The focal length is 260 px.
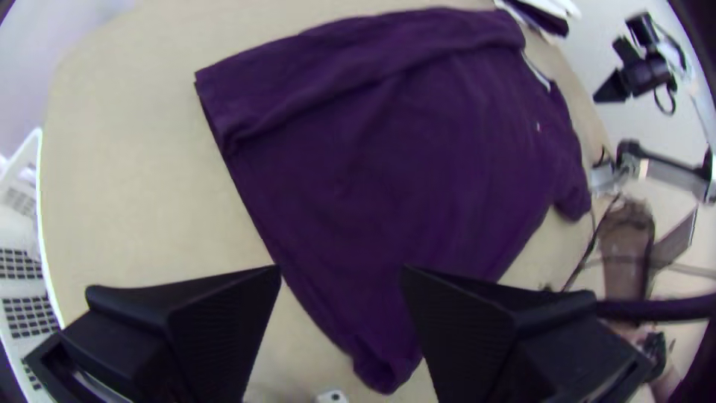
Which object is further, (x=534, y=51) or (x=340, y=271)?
(x=534, y=51)

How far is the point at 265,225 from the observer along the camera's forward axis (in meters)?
0.224

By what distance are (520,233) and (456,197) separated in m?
0.113

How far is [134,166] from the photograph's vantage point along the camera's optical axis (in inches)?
8.29

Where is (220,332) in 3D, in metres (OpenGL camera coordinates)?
(-0.034, -0.035, -0.060)

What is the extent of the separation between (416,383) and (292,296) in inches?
6.49

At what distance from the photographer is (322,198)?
0.236 m

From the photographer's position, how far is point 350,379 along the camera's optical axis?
0.693 feet

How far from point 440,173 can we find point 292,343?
22.7cm

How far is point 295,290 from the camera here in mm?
219

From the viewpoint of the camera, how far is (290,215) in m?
0.229

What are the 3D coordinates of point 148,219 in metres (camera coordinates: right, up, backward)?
(-0.192, -0.013, -0.205)

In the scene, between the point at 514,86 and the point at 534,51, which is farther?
the point at 534,51

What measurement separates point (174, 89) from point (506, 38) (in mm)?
543

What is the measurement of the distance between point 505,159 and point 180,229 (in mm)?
385

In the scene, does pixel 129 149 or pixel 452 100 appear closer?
pixel 129 149

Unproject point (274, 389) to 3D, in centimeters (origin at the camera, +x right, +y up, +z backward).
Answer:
(-6.4, -17.6, -19.7)

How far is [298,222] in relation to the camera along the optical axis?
22.9cm

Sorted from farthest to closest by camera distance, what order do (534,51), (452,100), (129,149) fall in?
(534,51) > (452,100) > (129,149)

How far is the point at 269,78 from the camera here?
24.1cm

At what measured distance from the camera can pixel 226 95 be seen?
0.736 ft

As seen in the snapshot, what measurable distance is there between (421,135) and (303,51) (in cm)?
16.1

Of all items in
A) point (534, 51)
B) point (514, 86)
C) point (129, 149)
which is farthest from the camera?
point (534, 51)
